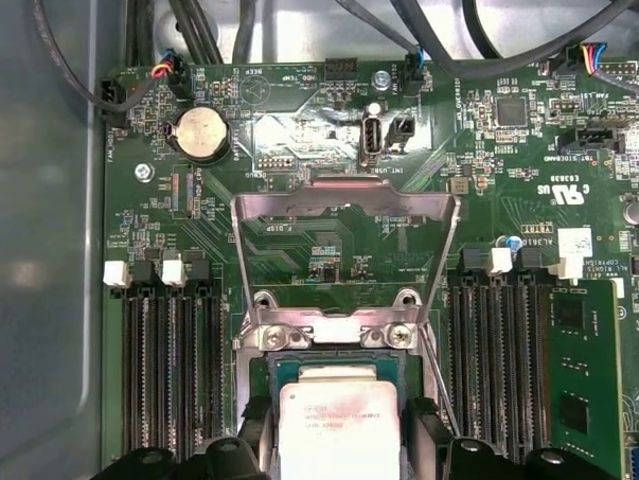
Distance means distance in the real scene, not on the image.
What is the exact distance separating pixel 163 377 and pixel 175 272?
4.3cm

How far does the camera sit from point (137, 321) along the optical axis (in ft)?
0.513

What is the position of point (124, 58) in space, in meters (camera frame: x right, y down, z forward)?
(-0.085, -0.079, 0.182)

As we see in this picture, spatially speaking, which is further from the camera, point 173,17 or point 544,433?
point 173,17

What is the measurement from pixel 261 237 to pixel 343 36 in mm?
97

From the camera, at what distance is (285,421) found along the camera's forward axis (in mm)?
148

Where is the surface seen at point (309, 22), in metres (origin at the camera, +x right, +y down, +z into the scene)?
(-0.004, -0.095, 0.186)

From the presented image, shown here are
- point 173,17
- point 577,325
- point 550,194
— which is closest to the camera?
point 577,325

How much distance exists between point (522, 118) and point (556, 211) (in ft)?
0.129

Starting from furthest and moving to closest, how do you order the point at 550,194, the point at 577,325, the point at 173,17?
1. the point at 173,17
2. the point at 550,194
3. the point at 577,325

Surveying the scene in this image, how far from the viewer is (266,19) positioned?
0.187 m

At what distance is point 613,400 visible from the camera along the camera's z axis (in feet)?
0.417

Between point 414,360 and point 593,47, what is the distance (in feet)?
0.428

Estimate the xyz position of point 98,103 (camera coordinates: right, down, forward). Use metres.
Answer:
(-0.078, -0.048, 0.148)

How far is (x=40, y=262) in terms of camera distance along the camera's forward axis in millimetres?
130

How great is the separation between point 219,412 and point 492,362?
104 mm

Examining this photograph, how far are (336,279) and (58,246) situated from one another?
9.8 centimetres

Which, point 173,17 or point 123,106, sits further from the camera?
point 173,17

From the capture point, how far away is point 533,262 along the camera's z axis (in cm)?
14.4

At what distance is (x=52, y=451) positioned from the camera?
13.2 cm

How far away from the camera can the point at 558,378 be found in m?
0.147

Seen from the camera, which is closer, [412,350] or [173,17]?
[412,350]

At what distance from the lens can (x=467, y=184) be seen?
0.538 ft
